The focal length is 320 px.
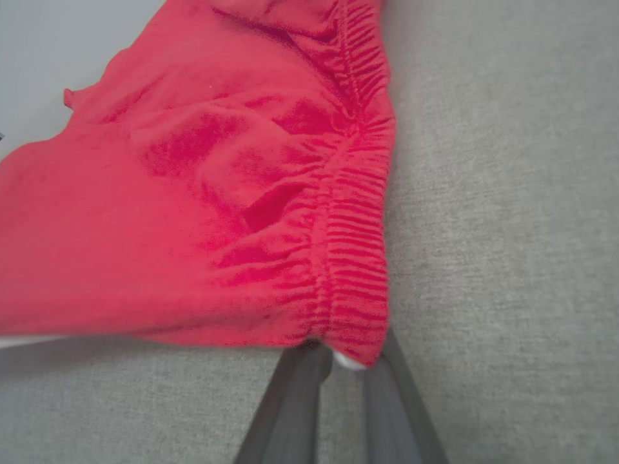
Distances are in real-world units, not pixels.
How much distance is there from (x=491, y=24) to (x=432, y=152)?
0.215 feet

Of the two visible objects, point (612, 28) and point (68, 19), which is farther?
point (68, 19)

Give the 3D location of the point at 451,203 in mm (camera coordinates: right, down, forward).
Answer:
(47, -9, 103)

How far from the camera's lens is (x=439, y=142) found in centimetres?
11.6

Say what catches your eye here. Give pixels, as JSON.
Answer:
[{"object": "shorts", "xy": [183, 212]}]

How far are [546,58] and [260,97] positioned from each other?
0.365ft

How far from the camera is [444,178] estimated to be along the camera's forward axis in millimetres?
109

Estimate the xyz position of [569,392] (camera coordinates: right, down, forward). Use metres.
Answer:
(0.062, 0.038, 0.067)

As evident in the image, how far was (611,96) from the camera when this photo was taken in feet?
0.302

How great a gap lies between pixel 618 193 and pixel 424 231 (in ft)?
0.176

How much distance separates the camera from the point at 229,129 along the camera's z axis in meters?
0.141

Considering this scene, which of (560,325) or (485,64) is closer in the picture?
(560,325)

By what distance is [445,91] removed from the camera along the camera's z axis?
4.90 inches

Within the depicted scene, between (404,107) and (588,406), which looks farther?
(404,107)

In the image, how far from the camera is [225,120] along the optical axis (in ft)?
0.462

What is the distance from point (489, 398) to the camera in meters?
0.074

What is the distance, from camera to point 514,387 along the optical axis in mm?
73
